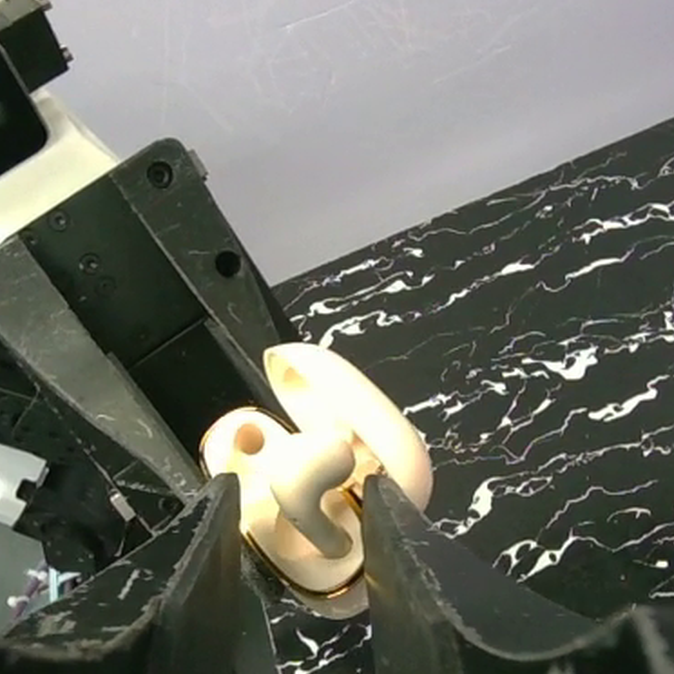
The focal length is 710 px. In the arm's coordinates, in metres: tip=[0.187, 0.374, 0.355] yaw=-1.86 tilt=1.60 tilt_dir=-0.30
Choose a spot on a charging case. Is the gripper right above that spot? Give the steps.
Charging case: pixel (328, 397)
Going straight down, the gripper lands at: (297, 487)
Offset right in the image ≈ 0.010 m
Offset up in the image ≈ 0.016 m
Image right, in the arm's axes = (cos(yaw), sin(yaw)) = (cos(-1.86), sin(-1.86)) = (-0.285, -0.958)
Image up, in the arm's axes = (-sin(yaw), cos(yaw)) = (0.958, -0.285)
Move = offset right × image right + offset up × image up = 0.010 × (-0.285, -0.958) + 0.016 × (0.958, -0.285) = (0.012, -0.014) m
Target = tip + move = (0.187, 0.374) + (0.012, -0.014) = (0.199, 0.360) m
Length of the move = √(0.012² + (-0.014)²) = 0.018 m
Lined up (within 0.02 m)? 0.018 < 0.02, so yes
